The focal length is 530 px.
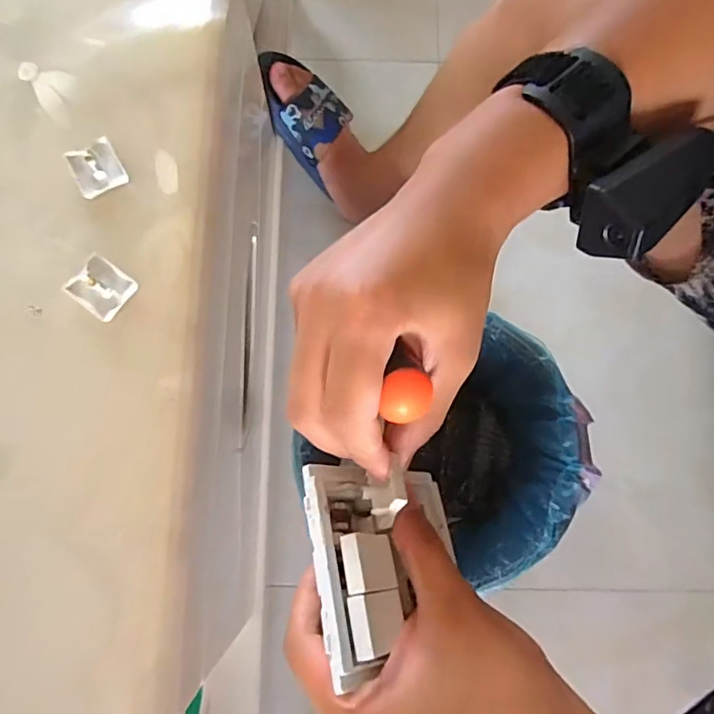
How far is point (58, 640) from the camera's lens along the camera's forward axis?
0.901 ft

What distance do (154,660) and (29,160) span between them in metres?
0.301

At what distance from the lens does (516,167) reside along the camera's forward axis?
22.0 cm

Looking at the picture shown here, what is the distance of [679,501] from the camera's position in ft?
2.470

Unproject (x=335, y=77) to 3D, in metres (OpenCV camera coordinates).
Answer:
(-0.036, -0.465, 0.887)

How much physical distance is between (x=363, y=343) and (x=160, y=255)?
0.621ft

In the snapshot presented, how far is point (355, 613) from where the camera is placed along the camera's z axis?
200mm

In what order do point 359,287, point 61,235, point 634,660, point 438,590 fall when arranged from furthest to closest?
point 634,660
point 61,235
point 438,590
point 359,287

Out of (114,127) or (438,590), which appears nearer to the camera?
(438,590)

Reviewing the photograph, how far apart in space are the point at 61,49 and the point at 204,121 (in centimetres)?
11.7

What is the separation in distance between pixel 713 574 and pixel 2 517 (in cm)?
80.2

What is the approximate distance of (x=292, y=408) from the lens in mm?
204

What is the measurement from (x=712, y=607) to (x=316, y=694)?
2.349 feet

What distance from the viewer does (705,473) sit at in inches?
30.23

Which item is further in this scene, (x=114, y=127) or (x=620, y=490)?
(x=620, y=490)

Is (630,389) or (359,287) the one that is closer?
(359,287)

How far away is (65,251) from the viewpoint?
0.316 metres

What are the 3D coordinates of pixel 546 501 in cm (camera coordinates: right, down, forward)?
(16.7, 12.8, 47.2)

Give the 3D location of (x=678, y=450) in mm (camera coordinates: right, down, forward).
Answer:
(474, 137, 785)

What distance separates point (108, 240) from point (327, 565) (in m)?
0.233

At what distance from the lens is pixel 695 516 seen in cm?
74.2

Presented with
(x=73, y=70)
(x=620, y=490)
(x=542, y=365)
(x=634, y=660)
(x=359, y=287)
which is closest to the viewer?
(x=359, y=287)

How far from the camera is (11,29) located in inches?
14.23
